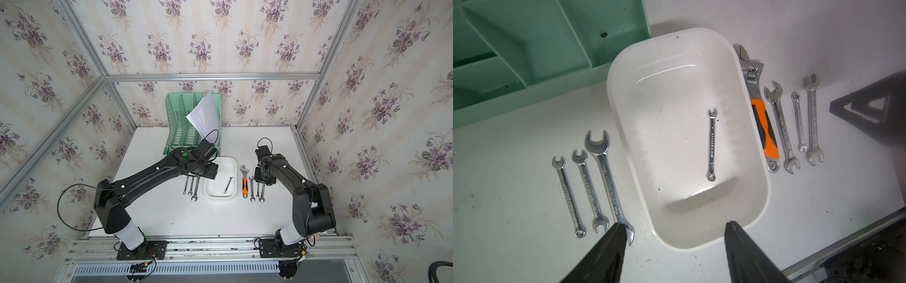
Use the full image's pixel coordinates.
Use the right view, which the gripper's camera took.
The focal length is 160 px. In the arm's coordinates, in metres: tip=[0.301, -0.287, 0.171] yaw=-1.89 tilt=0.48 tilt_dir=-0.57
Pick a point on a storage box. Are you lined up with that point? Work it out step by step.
Storage box: pixel (665, 70)
Spot straight below the gripper: (664, 173)
Error right in the picture ≈ 0.002 m
Error up in the picture ≈ 0.153 m
Picture right, in the arm's axes = (cos(yaw), sin(yaw)) = (cos(-1.89), sin(-1.89)) = (-0.314, -0.949)
Picture up, in the arm's axes = (-sin(yaw), cos(yaw)) = (0.949, -0.314)
Move = error right × picture right + error up × picture up = 0.002 × (-0.314, -0.949) + 0.153 × (0.949, -0.314) = (0.145, -0.050) m
Target = tip + move = (0.301, -0.287) + (0.145, -0.050) = (0.446, -0.337) m
Length of the move = √(0.145² + (-0.050)²) = 0.153 m
Lined up (within 0.02 m)? 0.153 ≥ 0.02, so no
